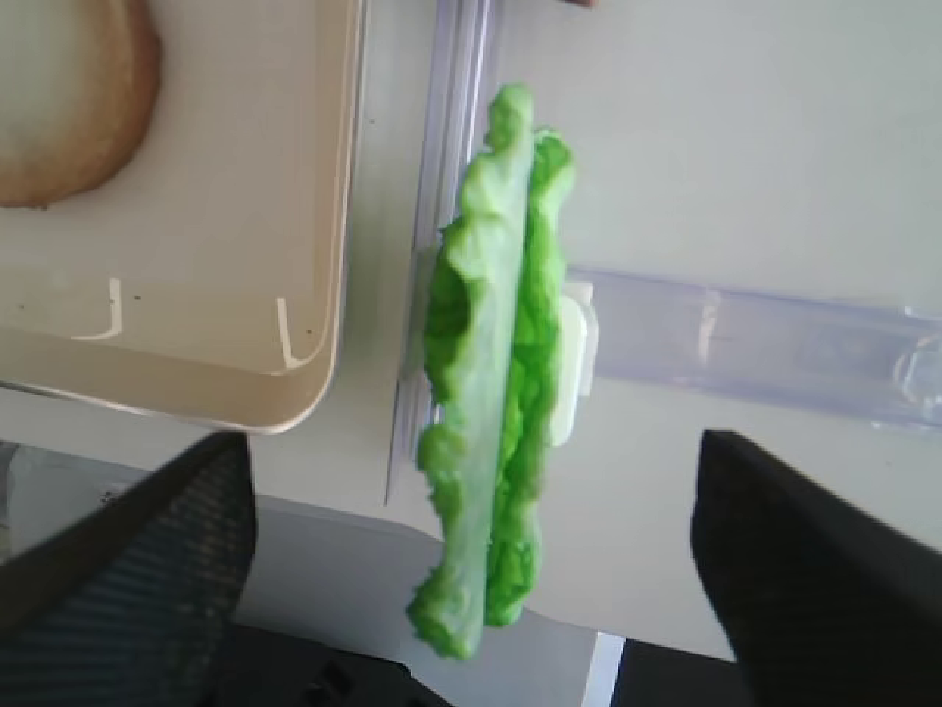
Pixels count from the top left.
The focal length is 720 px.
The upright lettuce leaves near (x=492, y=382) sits 2 centimetres from the gripper's fingertips.
